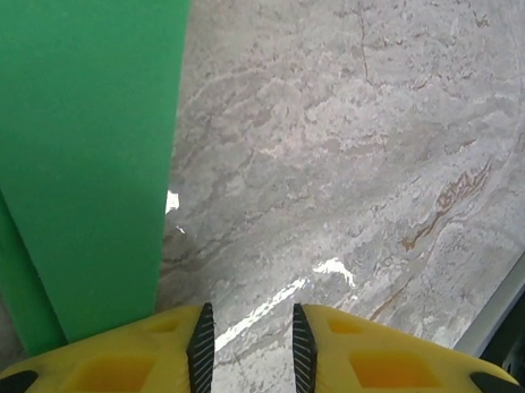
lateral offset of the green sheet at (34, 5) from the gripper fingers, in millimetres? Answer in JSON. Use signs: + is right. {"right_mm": -32}
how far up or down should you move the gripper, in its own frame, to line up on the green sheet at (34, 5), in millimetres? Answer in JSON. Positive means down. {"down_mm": -65}
